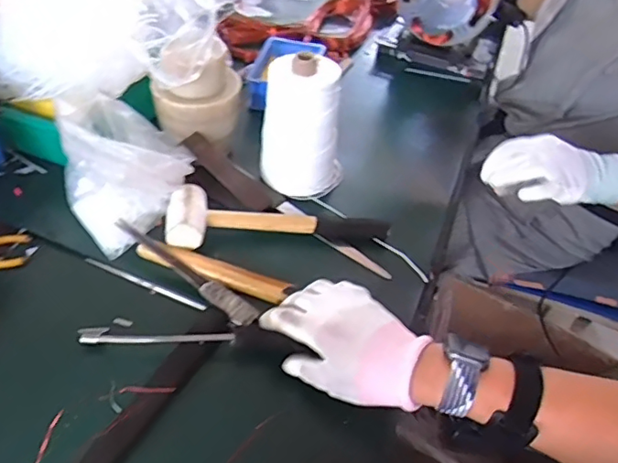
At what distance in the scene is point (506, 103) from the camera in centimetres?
103.0

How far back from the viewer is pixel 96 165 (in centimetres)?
57.6

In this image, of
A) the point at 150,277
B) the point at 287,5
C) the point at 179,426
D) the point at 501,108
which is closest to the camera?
the point at 179,426

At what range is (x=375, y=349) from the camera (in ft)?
1.50

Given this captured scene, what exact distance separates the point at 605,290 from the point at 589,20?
1.594 feet

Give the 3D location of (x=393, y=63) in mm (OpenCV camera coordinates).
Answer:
(152, -305, 1002)

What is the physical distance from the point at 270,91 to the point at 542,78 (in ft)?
1.72

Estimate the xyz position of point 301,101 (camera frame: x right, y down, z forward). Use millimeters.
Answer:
(-9, -157, 654)

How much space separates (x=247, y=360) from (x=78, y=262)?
23.0 cm

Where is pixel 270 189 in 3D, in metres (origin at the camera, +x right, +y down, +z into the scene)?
(-0.050, -0.054, 0.706)

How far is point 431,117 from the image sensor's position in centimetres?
93.2

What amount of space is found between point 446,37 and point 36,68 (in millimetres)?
670

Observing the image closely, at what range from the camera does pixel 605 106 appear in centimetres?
86.9

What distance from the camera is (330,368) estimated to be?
47.3 centimetres

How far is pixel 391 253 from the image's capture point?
2.150ft

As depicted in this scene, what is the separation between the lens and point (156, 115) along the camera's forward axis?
70.9cm

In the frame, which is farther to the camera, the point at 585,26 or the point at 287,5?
the point at 287,5

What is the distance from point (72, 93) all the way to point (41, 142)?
9.7 cm

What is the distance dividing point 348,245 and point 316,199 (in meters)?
0.09

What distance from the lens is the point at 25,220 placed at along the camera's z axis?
642 millimetres

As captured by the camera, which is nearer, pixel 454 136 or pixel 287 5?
pixel 454 136

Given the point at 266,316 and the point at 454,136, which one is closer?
the point at 266,316

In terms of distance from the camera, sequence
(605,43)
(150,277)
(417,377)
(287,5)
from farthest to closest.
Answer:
(287,5)
(605,43)
(150,277)
(417,377)
